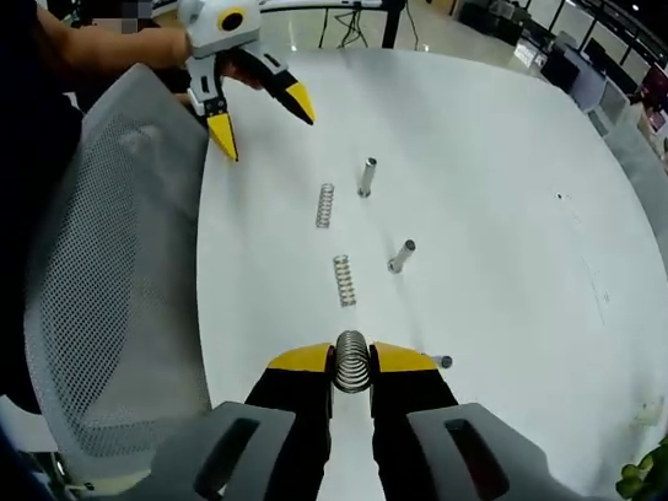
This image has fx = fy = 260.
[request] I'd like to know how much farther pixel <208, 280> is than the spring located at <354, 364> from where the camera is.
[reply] 6.0 inches.
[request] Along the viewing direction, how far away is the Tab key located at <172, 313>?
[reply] I don't see the Tab key anywhere in the frame.
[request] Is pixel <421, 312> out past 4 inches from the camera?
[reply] Yes.
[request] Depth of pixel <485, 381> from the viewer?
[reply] 8.9 inches.
